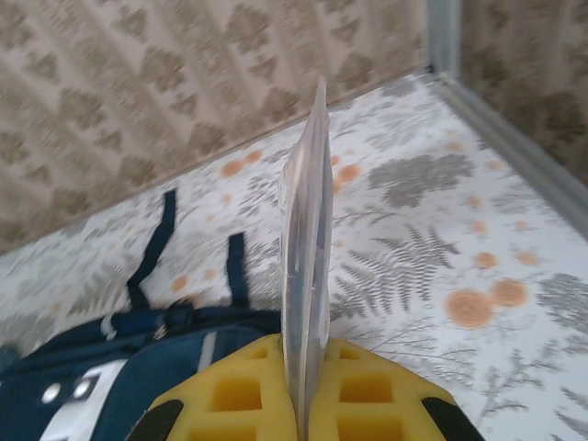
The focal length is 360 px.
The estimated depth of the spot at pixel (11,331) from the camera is 53 cm.
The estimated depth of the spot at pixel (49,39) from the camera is 47 cm.
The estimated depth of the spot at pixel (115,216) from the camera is 62 cm.
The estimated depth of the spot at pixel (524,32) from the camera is 43 cm.
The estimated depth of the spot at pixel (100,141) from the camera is 59 cm.
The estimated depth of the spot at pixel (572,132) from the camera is 41 cm.
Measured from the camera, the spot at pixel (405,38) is 59 cm away.
